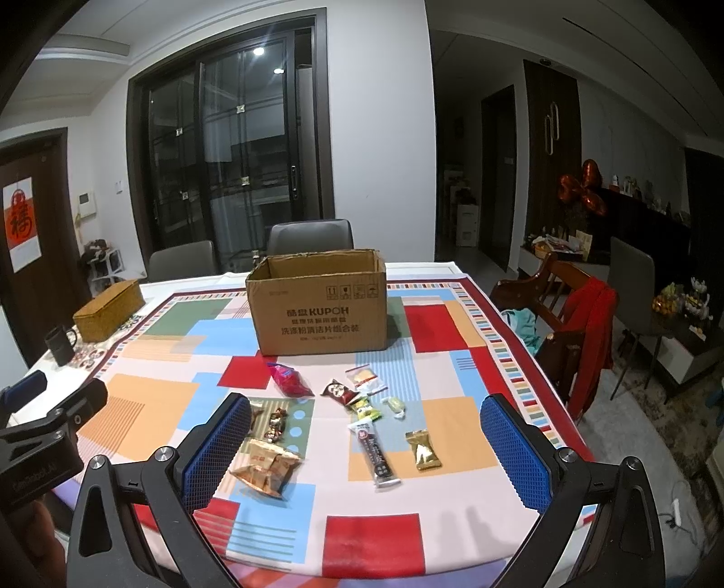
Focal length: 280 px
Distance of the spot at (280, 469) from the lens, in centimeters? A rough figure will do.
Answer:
27 centimeters
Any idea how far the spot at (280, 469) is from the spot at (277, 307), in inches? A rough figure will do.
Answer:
10 inches
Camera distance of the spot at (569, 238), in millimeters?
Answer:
2150 millimeters
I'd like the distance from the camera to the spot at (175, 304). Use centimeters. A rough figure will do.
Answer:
74 centimeters
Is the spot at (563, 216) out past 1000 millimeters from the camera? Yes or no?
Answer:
Yes
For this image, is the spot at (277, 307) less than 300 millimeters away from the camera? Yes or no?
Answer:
No
